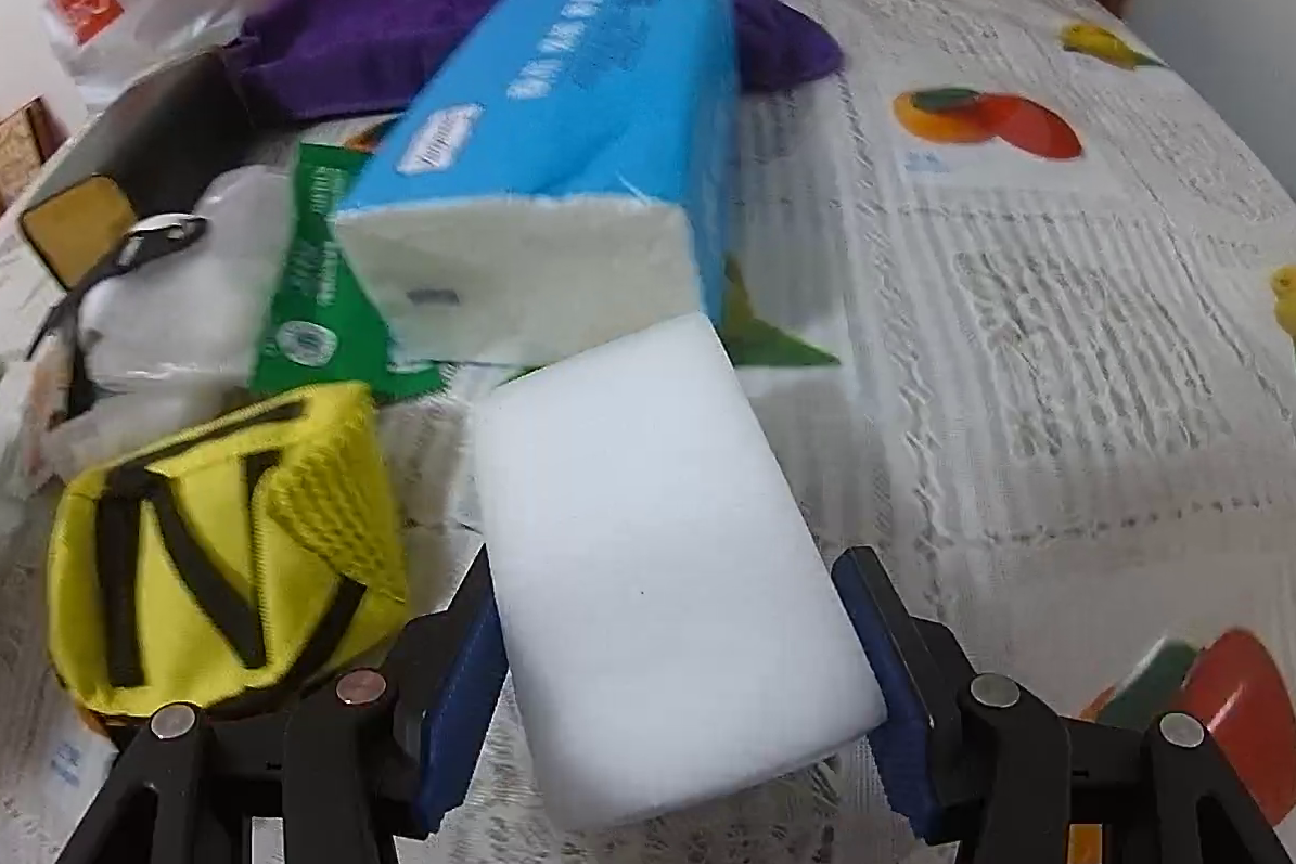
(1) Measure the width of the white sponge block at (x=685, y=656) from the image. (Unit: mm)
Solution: It's about 48 mm across.
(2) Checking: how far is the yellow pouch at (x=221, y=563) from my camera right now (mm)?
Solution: I'd estimate 122 mm.
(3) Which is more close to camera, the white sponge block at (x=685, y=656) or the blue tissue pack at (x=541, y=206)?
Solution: That would be the white sponge block.
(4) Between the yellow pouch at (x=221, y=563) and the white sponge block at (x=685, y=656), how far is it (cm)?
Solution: 11.0 cm
